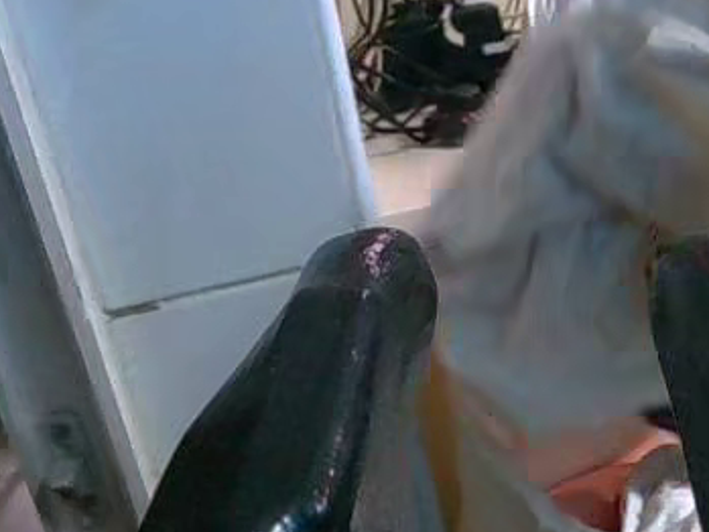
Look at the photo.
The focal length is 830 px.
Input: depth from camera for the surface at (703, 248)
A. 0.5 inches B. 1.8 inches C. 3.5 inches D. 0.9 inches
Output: C
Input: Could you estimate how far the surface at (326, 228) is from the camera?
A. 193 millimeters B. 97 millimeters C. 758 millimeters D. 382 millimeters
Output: D
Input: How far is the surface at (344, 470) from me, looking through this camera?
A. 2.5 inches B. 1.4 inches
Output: A
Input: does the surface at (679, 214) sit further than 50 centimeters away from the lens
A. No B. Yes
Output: A
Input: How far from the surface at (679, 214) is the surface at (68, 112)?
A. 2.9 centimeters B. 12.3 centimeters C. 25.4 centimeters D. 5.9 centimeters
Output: C
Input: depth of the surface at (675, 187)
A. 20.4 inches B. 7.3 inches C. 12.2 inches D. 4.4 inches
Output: C
